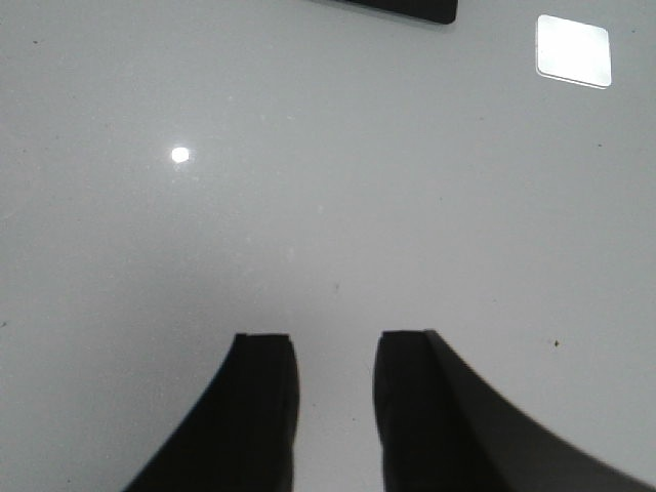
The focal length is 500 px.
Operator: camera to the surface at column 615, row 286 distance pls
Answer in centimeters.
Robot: 35.8 centimeters
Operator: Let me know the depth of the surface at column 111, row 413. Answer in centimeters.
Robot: 28.8 centimeters
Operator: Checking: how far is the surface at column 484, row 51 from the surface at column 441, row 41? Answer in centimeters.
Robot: 3.8 centimeters
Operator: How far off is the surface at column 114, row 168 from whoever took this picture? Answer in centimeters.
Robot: 34.9 centimeters
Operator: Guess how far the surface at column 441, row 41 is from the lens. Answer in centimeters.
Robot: 43.3 centimeters
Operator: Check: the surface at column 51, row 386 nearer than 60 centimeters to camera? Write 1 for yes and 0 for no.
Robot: 1
